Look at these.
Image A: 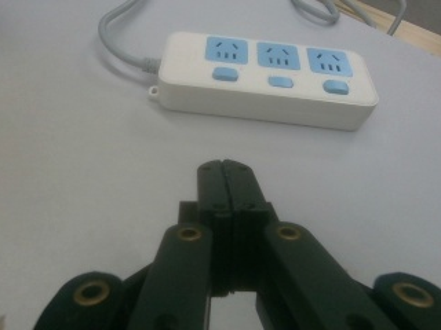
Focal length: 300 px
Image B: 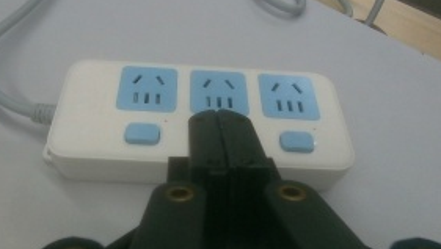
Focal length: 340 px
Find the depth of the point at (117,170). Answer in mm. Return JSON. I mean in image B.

{"value_mm": 179}

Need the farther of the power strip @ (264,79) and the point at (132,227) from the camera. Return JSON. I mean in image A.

{"value": "power strip @ (264,79)"}

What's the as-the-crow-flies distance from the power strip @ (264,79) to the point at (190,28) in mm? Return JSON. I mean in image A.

{"value_mm": 131}

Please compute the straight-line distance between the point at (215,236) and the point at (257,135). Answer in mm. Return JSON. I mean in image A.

{"value_mm": 163}

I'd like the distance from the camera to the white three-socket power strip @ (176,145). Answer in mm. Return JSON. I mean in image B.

{"value_mm": 180}

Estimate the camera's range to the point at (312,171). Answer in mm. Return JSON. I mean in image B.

{"value_mm": 188}

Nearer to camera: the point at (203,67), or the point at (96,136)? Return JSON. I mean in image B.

{"value": "point at (96,136)"}

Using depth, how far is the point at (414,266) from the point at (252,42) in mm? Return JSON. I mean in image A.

{"value_mm": 200}

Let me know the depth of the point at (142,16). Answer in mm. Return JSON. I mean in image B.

{"value_mm": 279}

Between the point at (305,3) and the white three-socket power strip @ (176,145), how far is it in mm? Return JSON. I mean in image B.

{"value_mm": 198}

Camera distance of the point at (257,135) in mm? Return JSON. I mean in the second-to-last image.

{"value_mm": 235}

